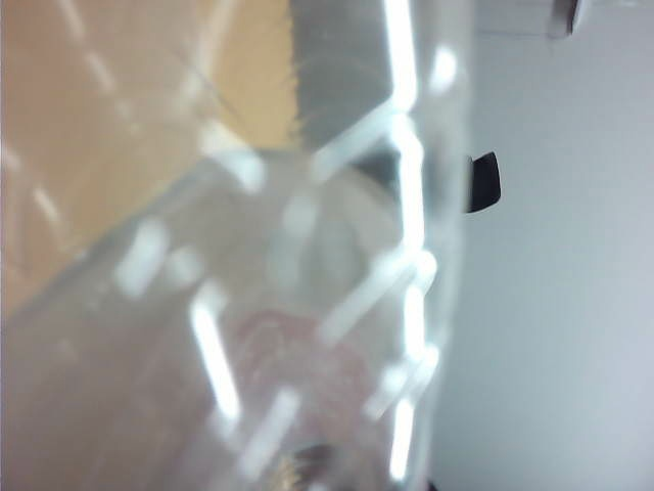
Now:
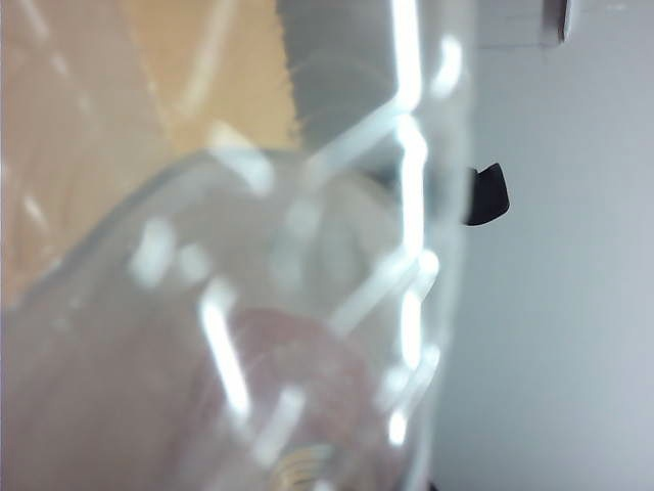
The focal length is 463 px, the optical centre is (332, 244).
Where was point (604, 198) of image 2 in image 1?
[596, 197]
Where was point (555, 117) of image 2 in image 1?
[555, 111]
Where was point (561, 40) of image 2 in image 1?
[569, 32]
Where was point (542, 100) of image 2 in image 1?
[544, 93]
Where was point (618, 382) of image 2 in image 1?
[593, 379]
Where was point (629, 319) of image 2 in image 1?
[610, 319]
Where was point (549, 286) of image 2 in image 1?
[533, 281]
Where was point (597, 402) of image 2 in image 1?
[570, 398]
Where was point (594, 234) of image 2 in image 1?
[583, 233]
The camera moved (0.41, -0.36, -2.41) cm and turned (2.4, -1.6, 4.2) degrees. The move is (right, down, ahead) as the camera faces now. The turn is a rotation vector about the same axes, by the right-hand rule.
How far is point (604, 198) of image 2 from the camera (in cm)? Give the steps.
Match in image 1: (596, 197)
Lens distortion: small
Without the rotation = (596, 197) rotated by (-2.4, 1.6, -4.2) degrees = (609, 196)
Shift in x = 609 − 604 = 5 px, too small to triangulate
Estimated depth ≈ 159.1 cm
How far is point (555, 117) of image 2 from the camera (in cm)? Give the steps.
Match in image 1: (555, 111)
Lens distortion: small
Without the rotation = (555, 111) rotated by (-2.4, 1.6, -4.2) degrees = (559, 114)
Shift in x = 559 − 555 = 4 px, too small to triangulate
Estimated depth ≈ 162.2 cm
